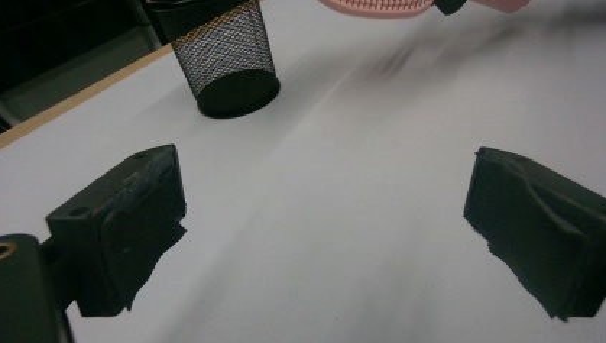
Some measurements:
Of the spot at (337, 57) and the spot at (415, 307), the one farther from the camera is the spot at (337, 57).
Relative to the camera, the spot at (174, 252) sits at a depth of 18.3 cm.
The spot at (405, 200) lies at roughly 18.3 cm from the camera.
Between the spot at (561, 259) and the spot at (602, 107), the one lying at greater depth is the spot at (602, 107).
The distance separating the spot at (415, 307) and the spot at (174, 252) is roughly 13.4 cm.
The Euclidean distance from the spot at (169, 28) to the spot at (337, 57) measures 17.4 cm.
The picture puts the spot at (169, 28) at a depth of 23.8 cm.
